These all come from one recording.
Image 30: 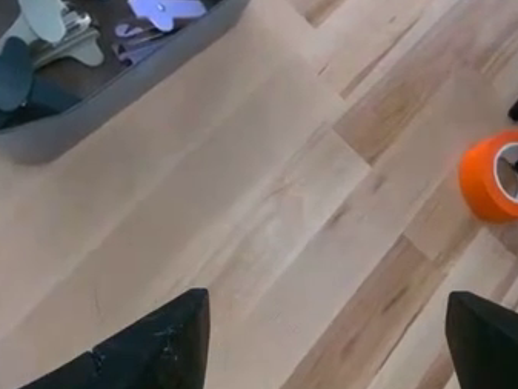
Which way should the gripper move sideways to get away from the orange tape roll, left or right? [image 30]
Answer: left
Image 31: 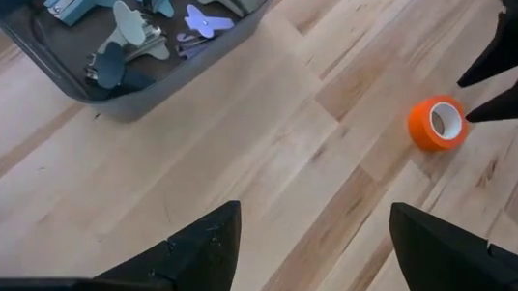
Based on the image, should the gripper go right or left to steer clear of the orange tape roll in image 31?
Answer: left
